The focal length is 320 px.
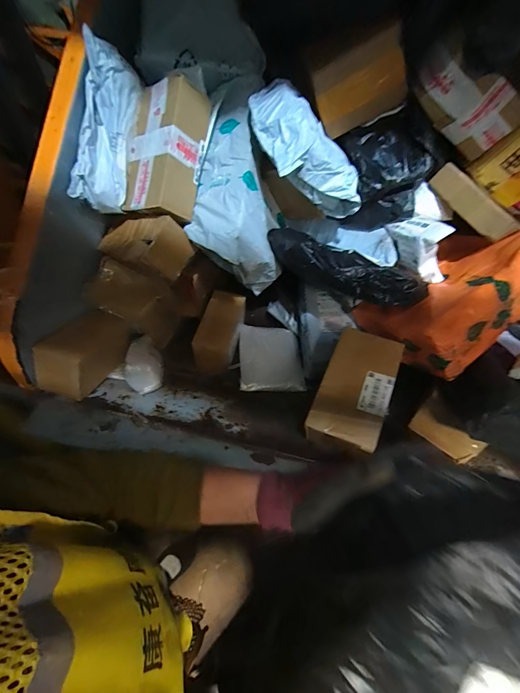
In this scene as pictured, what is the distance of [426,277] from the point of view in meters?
0.58

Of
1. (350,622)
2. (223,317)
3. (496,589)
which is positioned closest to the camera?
(496,589)

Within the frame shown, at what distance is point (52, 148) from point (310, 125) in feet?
1.20

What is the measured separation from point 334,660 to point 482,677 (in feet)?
0.34

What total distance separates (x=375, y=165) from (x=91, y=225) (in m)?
0.52

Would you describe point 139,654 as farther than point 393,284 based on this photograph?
No

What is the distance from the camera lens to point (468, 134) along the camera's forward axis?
51.8cm

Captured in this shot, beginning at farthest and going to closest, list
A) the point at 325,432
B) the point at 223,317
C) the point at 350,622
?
the point at 223,317 → the point at 325,432 → the point at 350,622

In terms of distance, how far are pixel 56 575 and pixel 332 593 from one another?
0.21 meters

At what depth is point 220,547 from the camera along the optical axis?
113.6 centimetres

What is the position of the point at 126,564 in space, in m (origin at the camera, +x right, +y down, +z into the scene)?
(-0.117, 0.190, 0.280)

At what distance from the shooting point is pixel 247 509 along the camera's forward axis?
33.6 centimetres

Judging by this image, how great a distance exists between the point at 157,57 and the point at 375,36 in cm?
35.3

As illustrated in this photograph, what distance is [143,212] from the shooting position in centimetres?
56.0

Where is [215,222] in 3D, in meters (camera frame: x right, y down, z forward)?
(-0.076, -0.210, 0.546)

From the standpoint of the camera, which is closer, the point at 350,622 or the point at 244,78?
the point at 350,622

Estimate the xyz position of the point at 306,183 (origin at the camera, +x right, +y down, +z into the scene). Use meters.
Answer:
(0.075, -0.263, 0.519)

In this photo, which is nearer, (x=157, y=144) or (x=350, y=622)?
(x=350, y=622)

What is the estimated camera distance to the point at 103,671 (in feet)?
0.69

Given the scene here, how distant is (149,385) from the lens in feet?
1.96

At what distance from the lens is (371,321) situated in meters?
0.61

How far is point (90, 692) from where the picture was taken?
0.20m

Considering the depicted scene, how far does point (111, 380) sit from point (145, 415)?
0.12 meters
